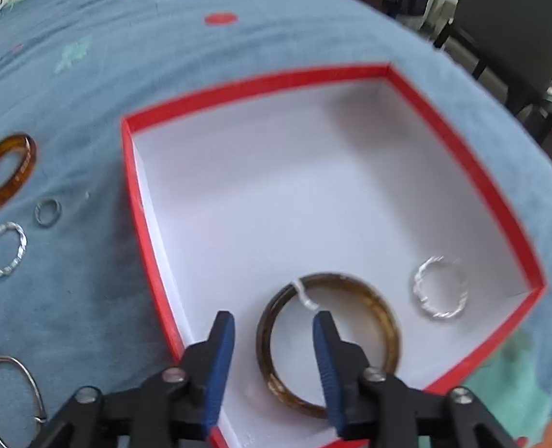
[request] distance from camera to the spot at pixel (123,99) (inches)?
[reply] 8.6
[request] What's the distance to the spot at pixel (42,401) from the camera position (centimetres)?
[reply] 10.5
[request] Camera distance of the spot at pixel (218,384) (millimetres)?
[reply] 81
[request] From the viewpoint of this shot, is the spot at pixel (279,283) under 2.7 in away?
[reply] no
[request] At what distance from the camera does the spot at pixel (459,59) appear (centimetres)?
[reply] 133.9
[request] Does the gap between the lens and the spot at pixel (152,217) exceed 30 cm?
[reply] no
